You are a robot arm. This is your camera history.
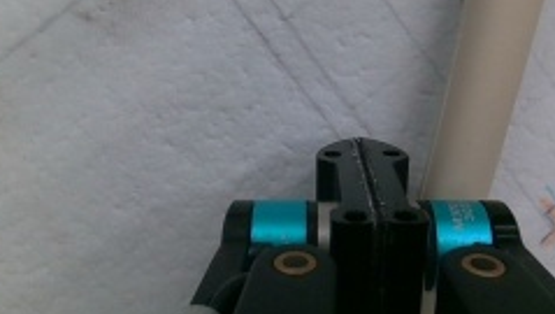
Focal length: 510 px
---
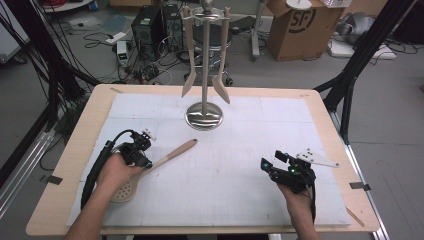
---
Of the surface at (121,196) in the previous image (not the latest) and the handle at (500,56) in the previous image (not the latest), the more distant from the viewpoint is the surface at (121,196) in the previous image (not the latest).
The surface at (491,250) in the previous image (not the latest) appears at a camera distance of 7.1cm.
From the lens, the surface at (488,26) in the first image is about 9.0cm away.
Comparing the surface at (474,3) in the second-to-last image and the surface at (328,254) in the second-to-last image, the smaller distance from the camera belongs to the surface at (328,254) in the second-to-last image.
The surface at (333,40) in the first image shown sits 11.0cm from the camera.
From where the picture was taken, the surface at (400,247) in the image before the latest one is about 7.2cm away.
